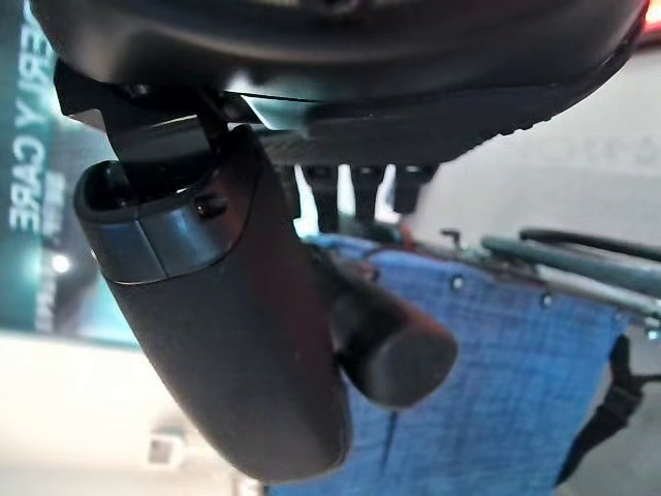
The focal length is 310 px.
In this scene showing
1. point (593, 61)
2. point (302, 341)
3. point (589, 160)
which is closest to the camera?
point (593, 61)

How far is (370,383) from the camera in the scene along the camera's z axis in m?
0.095

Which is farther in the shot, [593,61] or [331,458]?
[331,458]

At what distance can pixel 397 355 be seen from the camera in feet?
0.311

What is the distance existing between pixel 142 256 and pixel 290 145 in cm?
4.2

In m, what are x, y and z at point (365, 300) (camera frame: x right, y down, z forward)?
(0.013, 0.015, 0.114)

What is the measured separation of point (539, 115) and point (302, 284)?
62 millimetres

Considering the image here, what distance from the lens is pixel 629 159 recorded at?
682 mm

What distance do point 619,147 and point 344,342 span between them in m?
0.943

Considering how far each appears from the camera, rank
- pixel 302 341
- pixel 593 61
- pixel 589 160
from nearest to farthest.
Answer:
1. pixel 593 61
2. pixel 302 341
3. pixel 589 160

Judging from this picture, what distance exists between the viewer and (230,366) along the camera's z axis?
69mm

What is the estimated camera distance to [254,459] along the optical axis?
0.266 ft

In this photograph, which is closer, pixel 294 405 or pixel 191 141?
pixel 191 141

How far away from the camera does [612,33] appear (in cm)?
5.0

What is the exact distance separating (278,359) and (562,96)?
0.079 meters

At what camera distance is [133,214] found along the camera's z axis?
5.4cm

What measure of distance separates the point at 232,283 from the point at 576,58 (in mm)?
73

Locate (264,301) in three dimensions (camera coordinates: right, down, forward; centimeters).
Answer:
(-1.4, 0.9, 6.7)

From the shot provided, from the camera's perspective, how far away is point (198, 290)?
6.1 cm

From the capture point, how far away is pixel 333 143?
0.073 metres

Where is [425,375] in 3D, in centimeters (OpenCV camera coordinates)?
(3.1, 3.8, 10.0)

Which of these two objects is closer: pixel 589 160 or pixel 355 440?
pixel 355 440

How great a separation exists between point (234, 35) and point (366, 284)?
96mm
